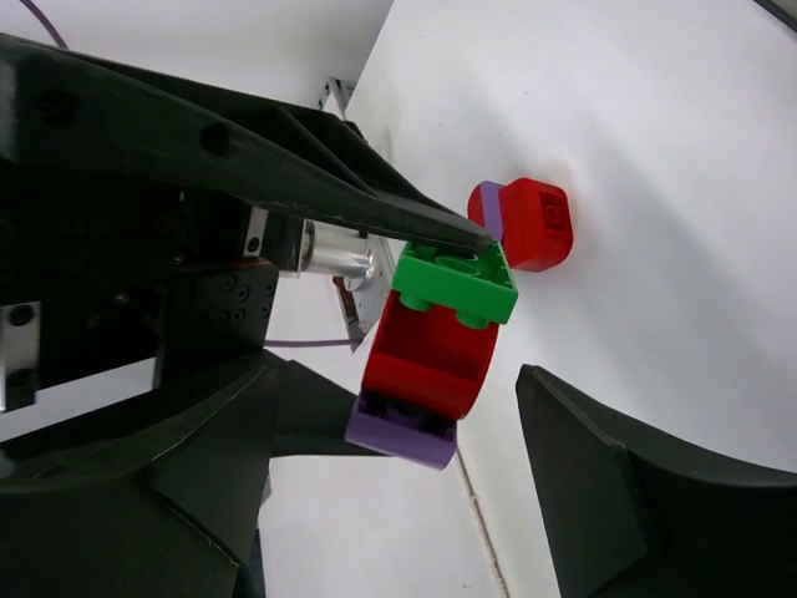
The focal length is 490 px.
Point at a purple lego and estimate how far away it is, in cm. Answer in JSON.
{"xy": [391, 426], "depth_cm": 14.0}
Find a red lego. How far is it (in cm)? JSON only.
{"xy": [430, 360], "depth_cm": 13.4}
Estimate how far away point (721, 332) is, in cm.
26.3
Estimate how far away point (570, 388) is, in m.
0.12
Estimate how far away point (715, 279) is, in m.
0.27
